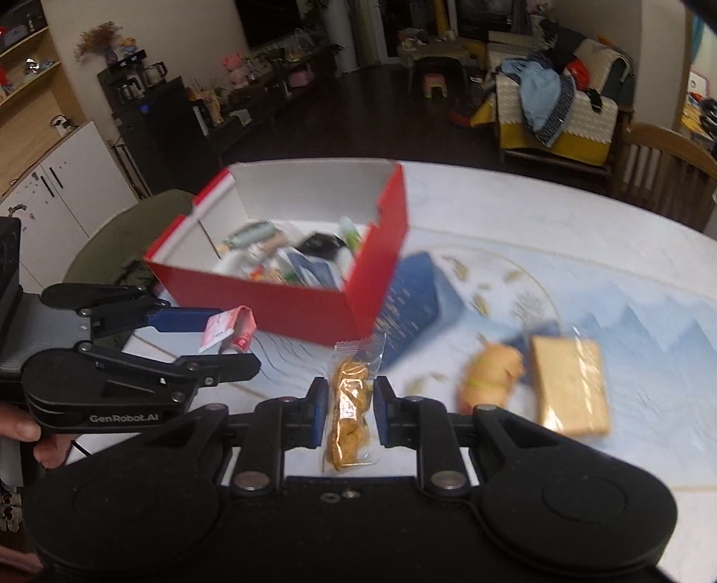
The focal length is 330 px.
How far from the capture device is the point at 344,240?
457 millimetres

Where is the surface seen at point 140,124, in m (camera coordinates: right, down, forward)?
(-1.358, -1.166, 1.575)

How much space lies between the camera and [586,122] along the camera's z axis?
1.23 meters

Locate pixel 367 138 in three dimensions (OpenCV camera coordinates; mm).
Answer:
(113, -1238, 2232)

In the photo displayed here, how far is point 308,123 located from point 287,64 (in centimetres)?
104.2

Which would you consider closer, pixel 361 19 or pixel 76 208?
pixel 76 208

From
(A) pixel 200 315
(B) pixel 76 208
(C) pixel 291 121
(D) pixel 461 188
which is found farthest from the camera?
(C) pixel 291 121

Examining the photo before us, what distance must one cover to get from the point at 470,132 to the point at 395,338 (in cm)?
228.9

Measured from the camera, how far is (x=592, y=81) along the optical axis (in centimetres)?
115.1

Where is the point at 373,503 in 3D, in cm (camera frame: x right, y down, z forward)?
(0.4, 3.5, 5.2)

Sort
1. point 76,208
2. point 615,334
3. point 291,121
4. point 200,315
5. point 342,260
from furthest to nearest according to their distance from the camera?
point 291,121 > point 76,208 > point 342,260 > point 615,334 > point 200,315

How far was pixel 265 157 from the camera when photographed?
7.632ft

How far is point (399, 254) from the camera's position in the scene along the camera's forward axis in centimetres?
42.3

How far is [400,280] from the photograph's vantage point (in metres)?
0.40

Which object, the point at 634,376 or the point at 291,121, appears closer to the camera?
the point at 634,376

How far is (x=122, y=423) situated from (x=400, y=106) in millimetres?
3130

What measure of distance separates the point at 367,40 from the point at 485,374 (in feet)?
16.14

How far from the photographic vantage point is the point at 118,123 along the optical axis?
5.299 ft

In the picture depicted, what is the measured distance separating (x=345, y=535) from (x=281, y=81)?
369.4 cm

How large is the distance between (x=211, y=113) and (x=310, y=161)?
2.39m

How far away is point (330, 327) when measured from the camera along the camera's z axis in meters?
0.32

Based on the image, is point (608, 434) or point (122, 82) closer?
point (608, 434)

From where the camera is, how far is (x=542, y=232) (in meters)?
0.41
